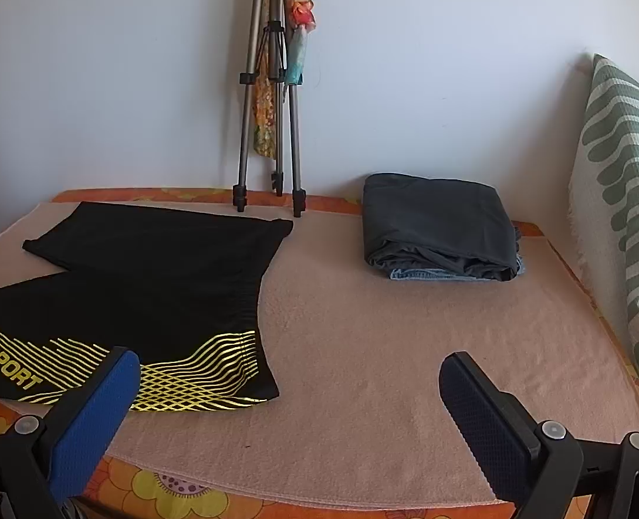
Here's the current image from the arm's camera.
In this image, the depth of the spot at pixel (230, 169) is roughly 0.71 meters.
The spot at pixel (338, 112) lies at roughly 0.64 meters from the camera.
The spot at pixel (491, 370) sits 0.37 meters from the camera.
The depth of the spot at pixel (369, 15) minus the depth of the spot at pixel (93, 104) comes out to -0.10 meters.
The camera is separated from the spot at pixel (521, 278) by 0.53 meters.
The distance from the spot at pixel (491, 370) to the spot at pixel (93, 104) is 0.88 meters.
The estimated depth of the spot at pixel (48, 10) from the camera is 0.49 meters.
